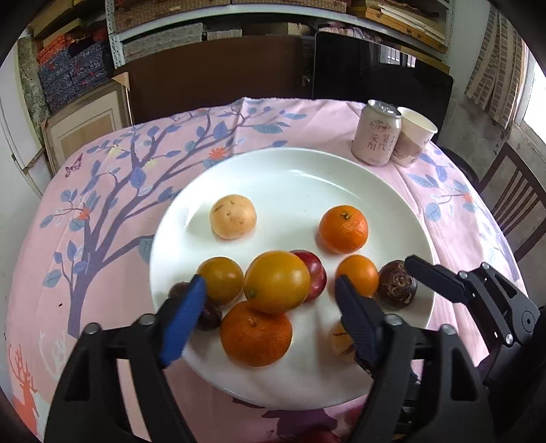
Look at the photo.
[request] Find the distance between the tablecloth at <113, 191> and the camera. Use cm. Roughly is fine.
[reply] ~24 cm
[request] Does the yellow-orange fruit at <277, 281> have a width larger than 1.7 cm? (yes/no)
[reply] yes
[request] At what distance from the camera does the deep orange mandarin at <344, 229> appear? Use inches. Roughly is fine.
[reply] ~7 in
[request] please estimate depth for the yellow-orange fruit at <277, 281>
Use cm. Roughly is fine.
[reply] ~10 cm
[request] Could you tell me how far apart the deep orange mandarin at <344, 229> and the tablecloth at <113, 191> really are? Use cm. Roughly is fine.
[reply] ~31 cm
